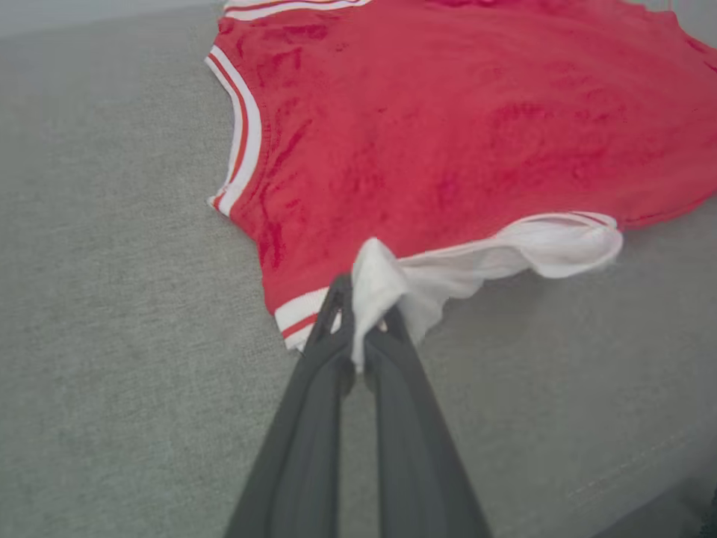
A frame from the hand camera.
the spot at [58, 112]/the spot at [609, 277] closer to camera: spot at [609, 277]
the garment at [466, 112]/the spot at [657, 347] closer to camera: spot at [657, 347]
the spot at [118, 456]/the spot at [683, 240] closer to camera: spot at [118, 456]
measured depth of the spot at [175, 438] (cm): 15.3
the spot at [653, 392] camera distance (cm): 17.0
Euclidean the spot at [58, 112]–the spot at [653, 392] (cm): 39.8
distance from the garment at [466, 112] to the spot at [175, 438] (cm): 25.0
